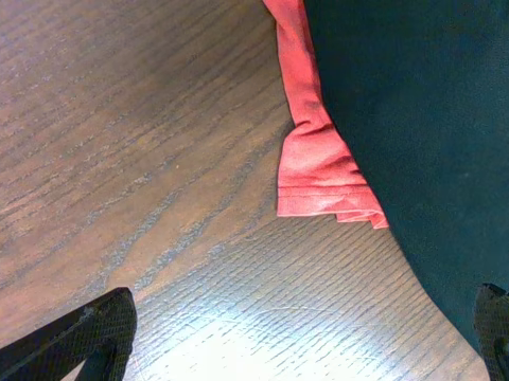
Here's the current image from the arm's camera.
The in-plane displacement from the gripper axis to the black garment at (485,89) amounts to 12.8 centimeters right and 3.5 centimeters up.
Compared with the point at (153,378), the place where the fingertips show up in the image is higher.
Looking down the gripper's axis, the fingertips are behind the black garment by 17.6 centimeters.
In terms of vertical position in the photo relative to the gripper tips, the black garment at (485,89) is further up.
